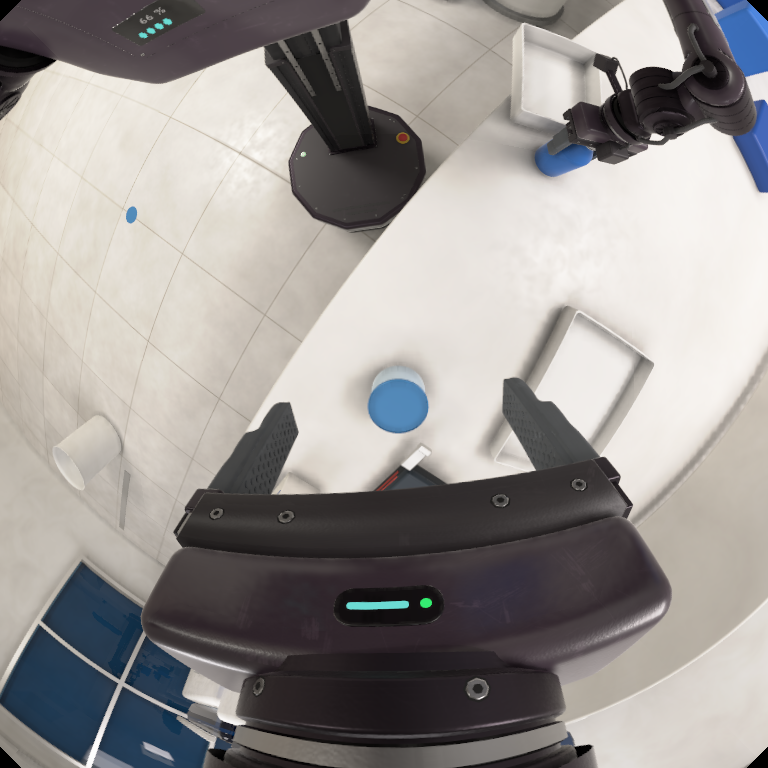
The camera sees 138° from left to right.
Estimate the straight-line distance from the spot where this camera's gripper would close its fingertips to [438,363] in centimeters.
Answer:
43.2

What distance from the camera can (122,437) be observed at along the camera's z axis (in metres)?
1.873

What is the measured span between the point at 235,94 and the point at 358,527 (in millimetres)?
1903

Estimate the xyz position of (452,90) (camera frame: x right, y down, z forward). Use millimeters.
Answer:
(314, -1347, 995)

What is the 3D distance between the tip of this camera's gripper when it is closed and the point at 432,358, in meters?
0.428

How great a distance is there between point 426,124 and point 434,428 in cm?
133.0

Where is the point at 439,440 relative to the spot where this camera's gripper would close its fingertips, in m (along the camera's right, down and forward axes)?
(0.109, 0.106, 0.486)

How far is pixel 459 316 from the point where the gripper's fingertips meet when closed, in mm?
424

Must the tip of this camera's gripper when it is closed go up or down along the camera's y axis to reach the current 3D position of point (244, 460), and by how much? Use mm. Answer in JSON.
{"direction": "down", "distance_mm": 18}

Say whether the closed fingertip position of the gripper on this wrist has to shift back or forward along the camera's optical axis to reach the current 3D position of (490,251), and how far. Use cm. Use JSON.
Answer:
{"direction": "forward", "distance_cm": 33.2}

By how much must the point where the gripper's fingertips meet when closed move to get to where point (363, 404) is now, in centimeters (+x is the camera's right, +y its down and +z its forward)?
(-4.7, 2.8, 46.0)

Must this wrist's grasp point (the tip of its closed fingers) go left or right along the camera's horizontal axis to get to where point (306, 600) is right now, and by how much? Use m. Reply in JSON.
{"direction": "left", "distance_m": 0.021}

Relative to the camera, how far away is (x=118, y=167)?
3.625 feet

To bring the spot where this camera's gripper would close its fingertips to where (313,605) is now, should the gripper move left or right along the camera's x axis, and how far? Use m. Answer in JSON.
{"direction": "left", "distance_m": 0.020}

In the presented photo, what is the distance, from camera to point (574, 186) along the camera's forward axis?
1.411 ft

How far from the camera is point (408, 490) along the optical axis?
7.4cm

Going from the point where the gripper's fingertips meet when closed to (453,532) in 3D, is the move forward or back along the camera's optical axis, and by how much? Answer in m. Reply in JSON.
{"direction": "back", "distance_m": 0.103}

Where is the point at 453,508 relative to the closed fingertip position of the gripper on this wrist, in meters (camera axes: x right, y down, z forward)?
(0.009, 0.016, -0.097)

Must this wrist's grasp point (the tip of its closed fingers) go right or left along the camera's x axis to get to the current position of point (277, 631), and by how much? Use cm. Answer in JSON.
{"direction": "left", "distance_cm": 2.5}

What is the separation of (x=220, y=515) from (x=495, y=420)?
2.034ft
